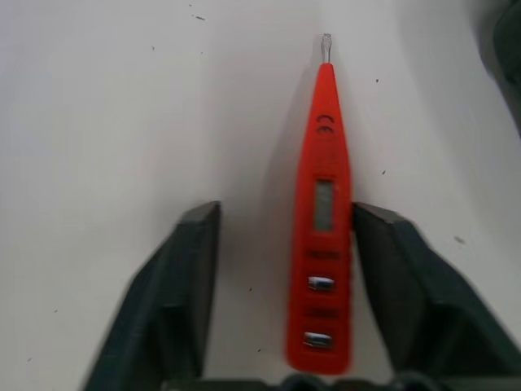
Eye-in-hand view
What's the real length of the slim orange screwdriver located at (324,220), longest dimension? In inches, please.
4
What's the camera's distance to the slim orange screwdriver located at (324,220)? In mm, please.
91
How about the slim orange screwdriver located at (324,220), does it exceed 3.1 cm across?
no
